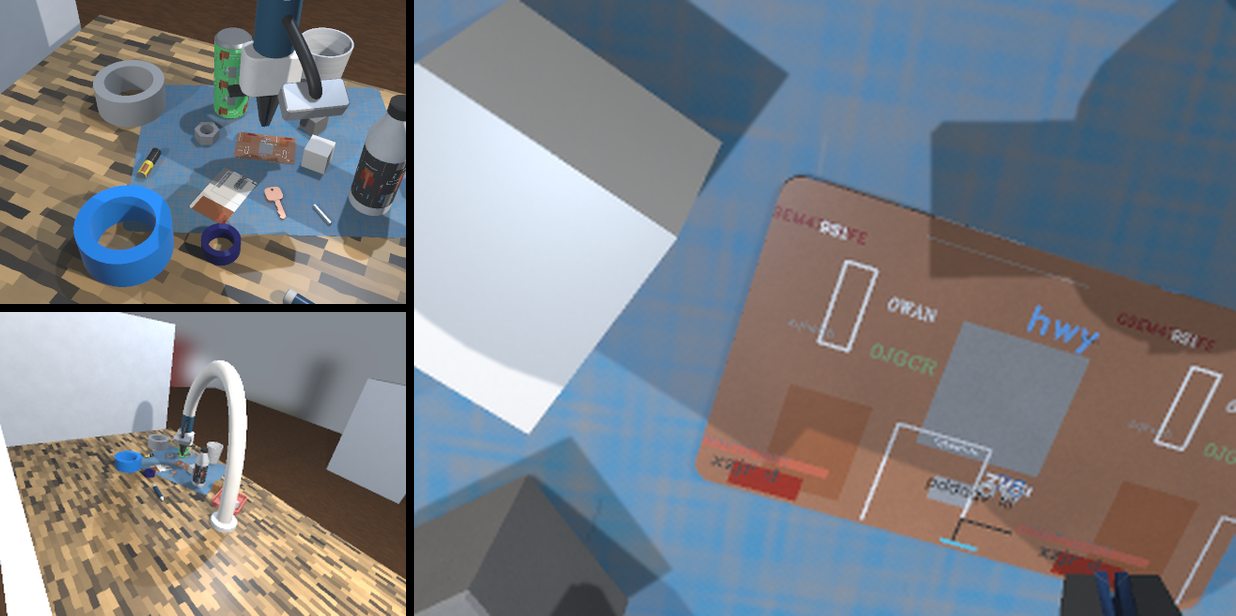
Input: How far back from the lens is the card near (998, 395) in cm?
Output: Approximately 18.1 centimetres
Input: Give the depth of the block near (505, 213) relative to the camera. Answer in cm.
Output: Approximately 13.7 centimetres
Input: By what amount is the point at (1155, 365) deeper than the point at (422, 124) in cm?
Output: Approximately 4.4 centimetres
Input: what is distance of the point at (1087, 248) to the camera
Answer in cm.
Output: Approximately 17.0 centimetres
Input: Would you say the point at (415, 145) is behind the point at (874, 537), depth-wise, from the camera's view?
Output: No
Input: which is deeper the point at (719, 568) or the point at (507, 106)
Output: The point at (719, 568)
